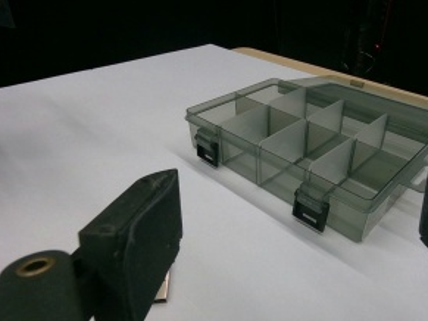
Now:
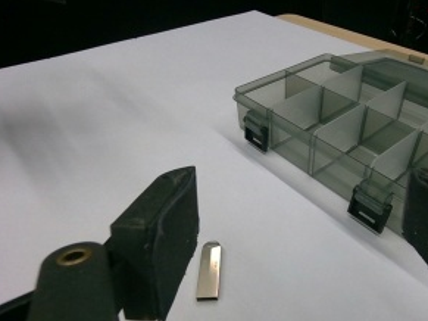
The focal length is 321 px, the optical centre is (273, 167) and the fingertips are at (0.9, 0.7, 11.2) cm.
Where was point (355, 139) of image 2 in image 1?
[300, 151]
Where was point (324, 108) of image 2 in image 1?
[271, 125]
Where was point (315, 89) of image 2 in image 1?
[261, 107]
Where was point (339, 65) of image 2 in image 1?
[286, 88]
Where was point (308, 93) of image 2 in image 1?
[255, 111]
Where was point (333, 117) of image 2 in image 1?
[276, 131]
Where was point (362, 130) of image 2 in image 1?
[306, 143]
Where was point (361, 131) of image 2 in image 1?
[305, 144]
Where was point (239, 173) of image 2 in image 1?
[190, 186]
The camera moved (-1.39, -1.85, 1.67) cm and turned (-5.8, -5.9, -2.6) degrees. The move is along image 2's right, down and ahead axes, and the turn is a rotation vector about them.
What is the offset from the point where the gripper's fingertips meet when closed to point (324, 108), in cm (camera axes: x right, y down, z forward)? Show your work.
Same point in image 1: (271, 125)
Lens distortion: small
With the camera's turn undone = (271, 125) rotated by (5.8, 5.9, 2.6) degrees = (307, 92)
Parallax in x = 307 − 324 = -17 px
Pixels from centre = 307 − 273 = 34 px
Depth = (focal length × move right − pixels from centre × move ahead) / parallax = (321 × (-1.39) − 34 × 1.67) / (-17) = (-446.19 − 56.78) / (-17) = -502.97 / (-17) = 29.6 cm
Right of the camera = (x − centre x) × depth / focal length = (324 − 273) × 29.6 / 321 = 4.7 cm
Down from the camera = (y − centre y) × depth / focal length = (108 − 167) × 29.6 / 321 = -5.4 cm
From the fingertips = (right, down, depth) − fingertips = (4.7, -5.4, 29.6) − (0.9, 0.7, 11.2) = (3.8, -6.1, 18.4) cm
Between the fingers? no
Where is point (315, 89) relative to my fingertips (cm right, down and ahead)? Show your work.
Same point in image 1: (261, 107)
Lens distortion: small
With the camera's turn undone = (261, 107) rotated by (5.8, 5.9, 2.6) degrees = (298, 73)
Parallax in x = 298 − 315 = -17 px
Pixels from centre = 298 − 273 = 25 px
Depth = (focal length × move right − pixels from centre × move ahead) / parallax = (321 × (-1.39) − 25 × 1.67) / (-17) = (-446.19 − 41.75) / (-17) = -487.94 / (-17) = 28.7 cm
Right of the camera = (x − centre x) × depth / focal length = (315 − 273) × 28.7 / 321 = 3.8 cm
Down from the camera = (y − centre y) × depth / focal length = (89 − 167) × 28.7 / 321 = -7.0 cm
From the fingertips = (right, down, depth) − fingertips = (3.8, -7.0, 28.7) − (0.9, 0.7, 11.2) = (2.9, -7.7, 17.5) cm
Between the fingers? no
